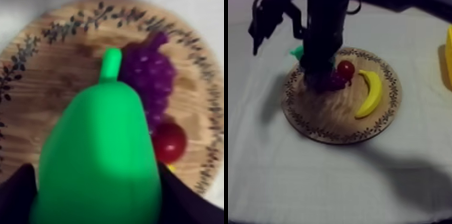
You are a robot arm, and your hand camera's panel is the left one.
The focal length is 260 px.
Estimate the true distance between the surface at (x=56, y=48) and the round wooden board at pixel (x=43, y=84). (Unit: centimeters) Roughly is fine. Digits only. 4
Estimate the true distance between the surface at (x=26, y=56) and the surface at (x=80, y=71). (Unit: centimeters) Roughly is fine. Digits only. 6
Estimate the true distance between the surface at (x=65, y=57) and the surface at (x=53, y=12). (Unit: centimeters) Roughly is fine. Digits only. 5
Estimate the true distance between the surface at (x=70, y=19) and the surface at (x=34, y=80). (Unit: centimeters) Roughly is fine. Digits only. 7
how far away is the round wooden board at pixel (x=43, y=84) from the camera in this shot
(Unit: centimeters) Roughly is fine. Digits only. 26
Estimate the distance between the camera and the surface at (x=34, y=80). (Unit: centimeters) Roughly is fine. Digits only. 26
